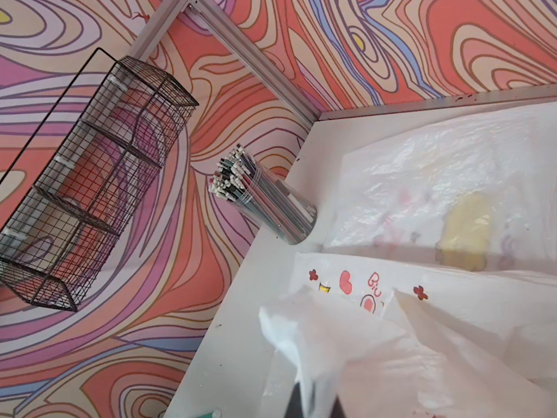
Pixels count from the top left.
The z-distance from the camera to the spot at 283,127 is 87.2 centimeters.
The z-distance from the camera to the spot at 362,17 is 55.8 centimeters.
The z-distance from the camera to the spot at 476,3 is 43.4 centimeters.
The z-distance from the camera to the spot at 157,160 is 73.1 centimeters.
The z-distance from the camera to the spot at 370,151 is 58.8 centimeters.
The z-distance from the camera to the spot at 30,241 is 64.2 centimeters.
